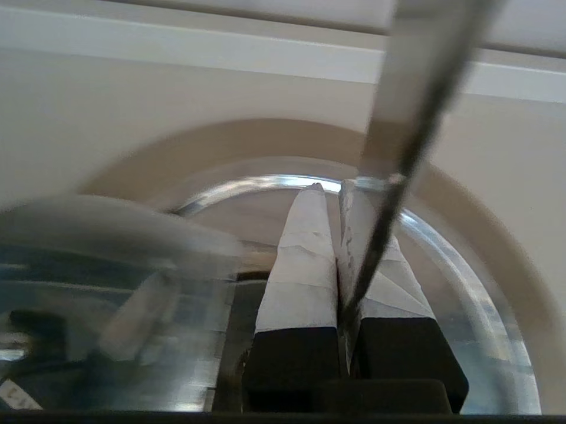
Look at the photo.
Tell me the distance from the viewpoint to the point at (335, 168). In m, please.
0.220

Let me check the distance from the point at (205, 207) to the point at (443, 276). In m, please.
0.134

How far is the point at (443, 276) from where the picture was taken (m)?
0.206

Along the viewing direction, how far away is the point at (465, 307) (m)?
0.200

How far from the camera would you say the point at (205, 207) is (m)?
0.201

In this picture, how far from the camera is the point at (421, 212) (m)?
0.220

